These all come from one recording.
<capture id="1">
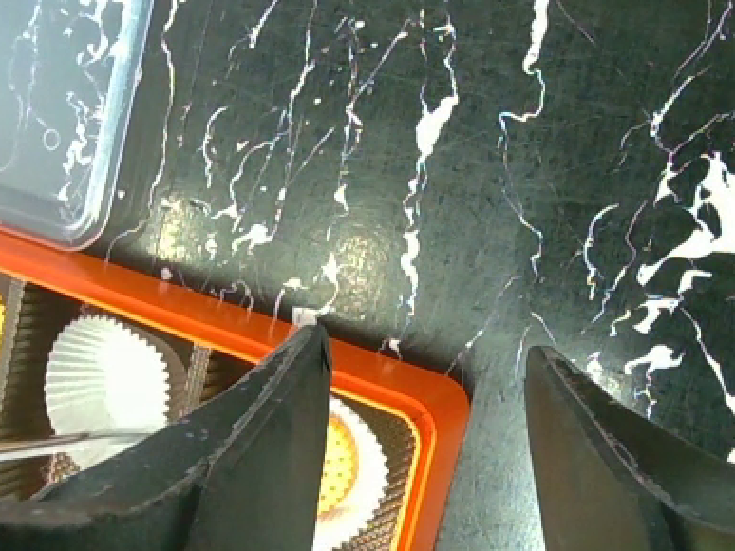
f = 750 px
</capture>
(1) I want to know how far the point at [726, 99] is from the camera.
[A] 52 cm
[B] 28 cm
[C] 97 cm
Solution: [B] 28 cm
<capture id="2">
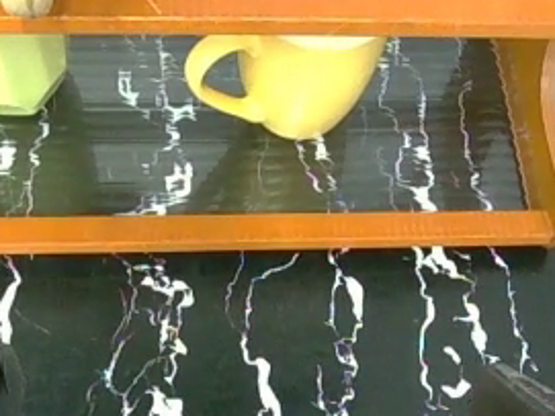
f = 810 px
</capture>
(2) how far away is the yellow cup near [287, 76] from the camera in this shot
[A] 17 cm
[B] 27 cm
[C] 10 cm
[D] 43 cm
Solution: [D] 43 cm
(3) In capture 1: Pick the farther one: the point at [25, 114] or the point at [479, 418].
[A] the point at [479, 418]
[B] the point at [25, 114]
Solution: [B] the point at [25, 114]
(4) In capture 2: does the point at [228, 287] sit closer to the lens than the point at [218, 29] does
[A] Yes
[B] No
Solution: [B] No
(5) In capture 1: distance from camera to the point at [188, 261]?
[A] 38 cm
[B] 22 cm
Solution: [A] 38 cm
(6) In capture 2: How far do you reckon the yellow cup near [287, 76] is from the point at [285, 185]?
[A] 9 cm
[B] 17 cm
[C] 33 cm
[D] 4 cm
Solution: [A] 9 cm
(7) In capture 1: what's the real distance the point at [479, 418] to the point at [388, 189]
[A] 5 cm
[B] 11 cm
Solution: [B] 11 cm
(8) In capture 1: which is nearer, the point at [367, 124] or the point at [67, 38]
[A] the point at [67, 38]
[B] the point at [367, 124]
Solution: [B] the point at [367, 124]
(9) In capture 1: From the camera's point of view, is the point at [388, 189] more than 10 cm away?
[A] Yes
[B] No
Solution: [A] Yes
